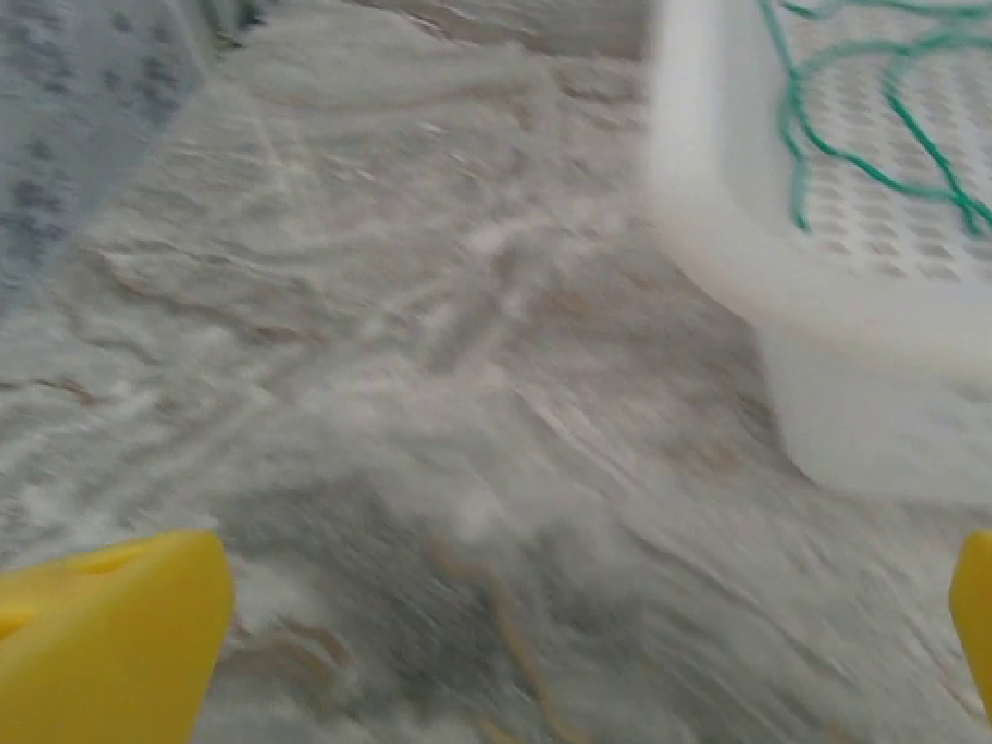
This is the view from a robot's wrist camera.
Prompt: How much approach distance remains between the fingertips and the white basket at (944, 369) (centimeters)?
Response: ~1.8cm.

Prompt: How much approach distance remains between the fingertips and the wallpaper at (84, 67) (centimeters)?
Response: ~30.7cm.

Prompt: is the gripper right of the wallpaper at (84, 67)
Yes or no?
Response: Yes.

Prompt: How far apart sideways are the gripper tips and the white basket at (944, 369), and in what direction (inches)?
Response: Right by 1.9in.

